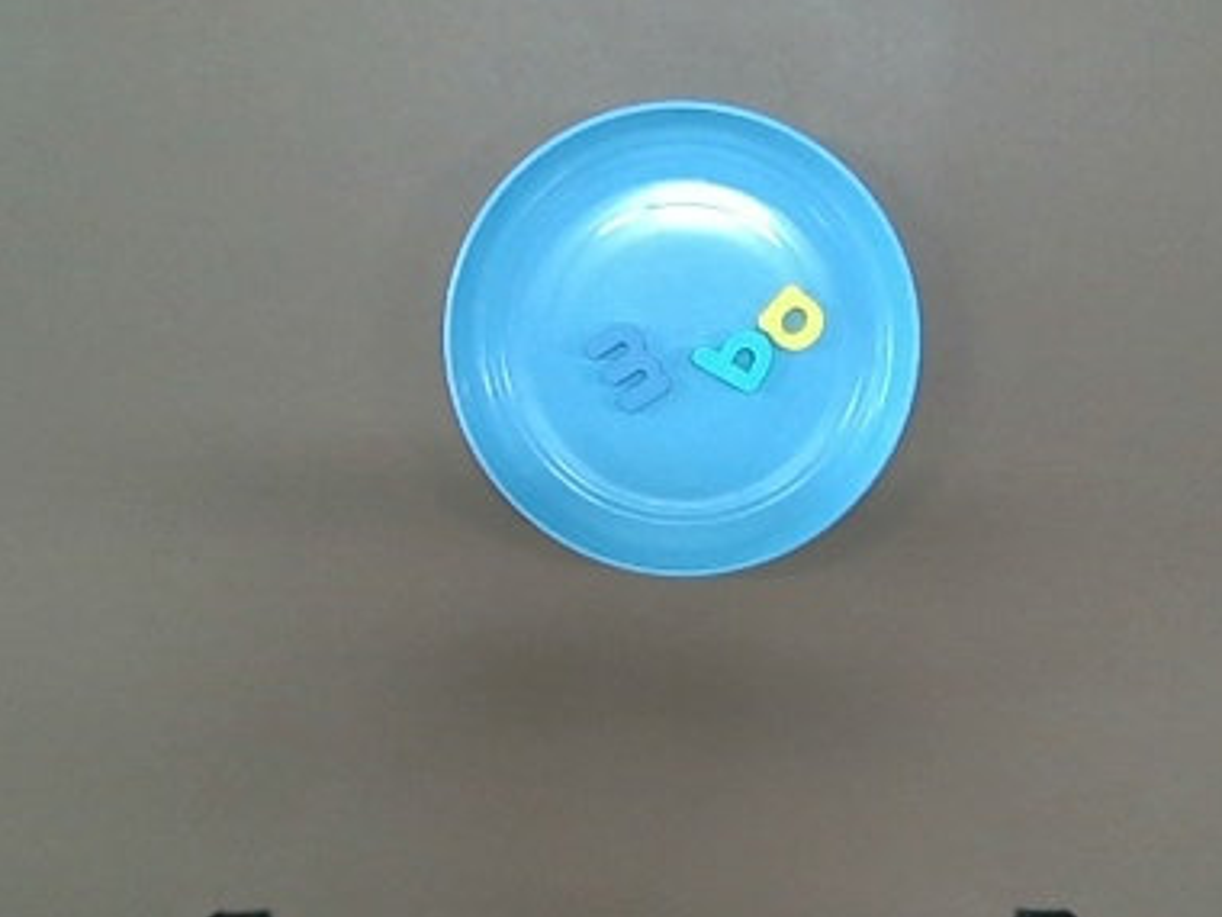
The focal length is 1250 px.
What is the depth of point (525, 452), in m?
0.533
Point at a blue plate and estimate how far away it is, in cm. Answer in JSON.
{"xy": [686, 294], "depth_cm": 53.4}
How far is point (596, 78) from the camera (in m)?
0.521
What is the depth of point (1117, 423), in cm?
55.9
